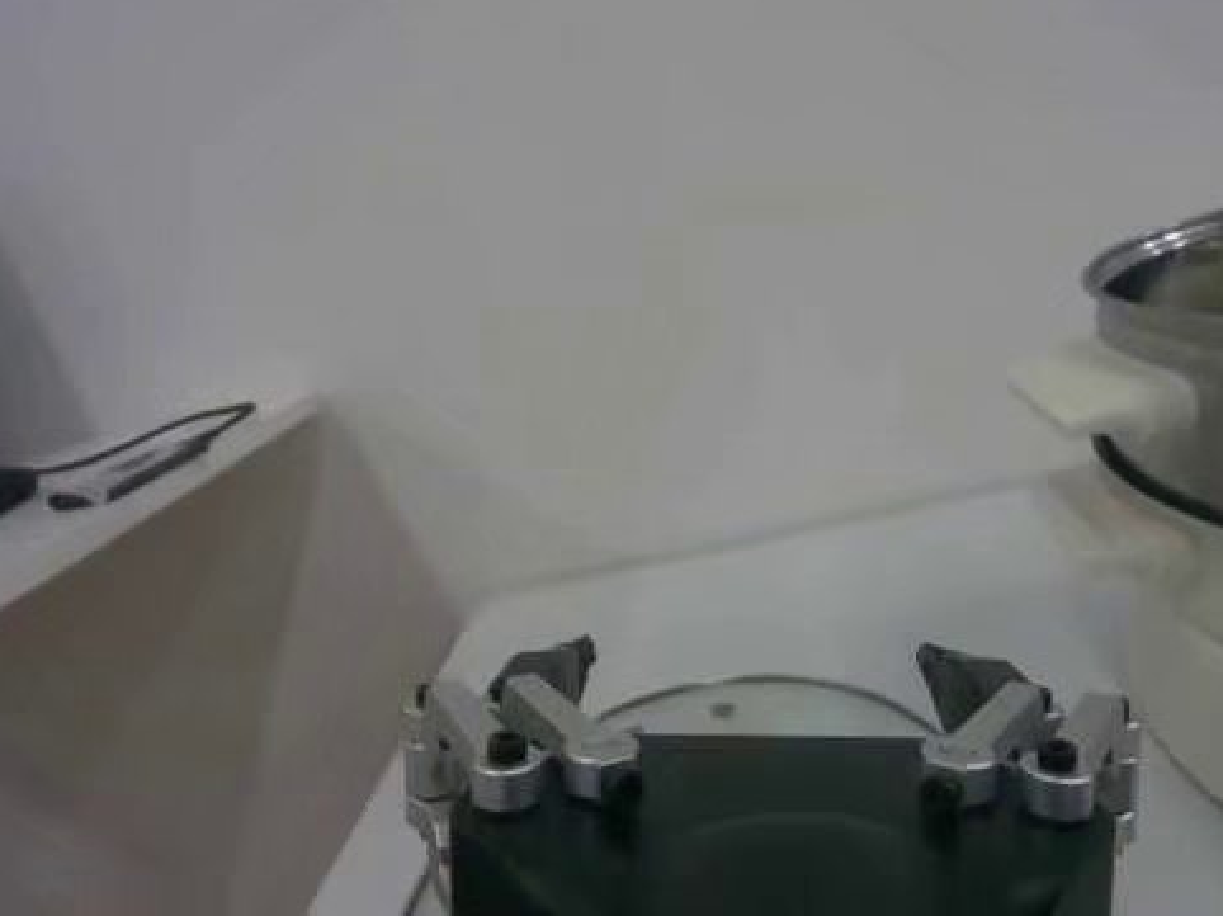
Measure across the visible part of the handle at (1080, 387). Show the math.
Real size ~ 7.1 cm
Edges: (1010, 382), (1194, 397)
Size in pixels = sqrt((1194 - 1010)**2 + (397 - 382)**2) = 185 px
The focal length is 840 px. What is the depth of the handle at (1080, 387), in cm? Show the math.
Depth = focal length * real size / size in pixels = 840 * 7.1 / 185 = 32.2 cm
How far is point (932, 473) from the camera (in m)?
0.69
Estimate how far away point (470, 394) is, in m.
0.67
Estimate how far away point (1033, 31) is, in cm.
57.3
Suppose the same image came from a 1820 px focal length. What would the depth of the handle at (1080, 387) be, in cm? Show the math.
Depth = focal length * real size / size in pixels = 1820 * 7.1 / 185 = 69.8 cm
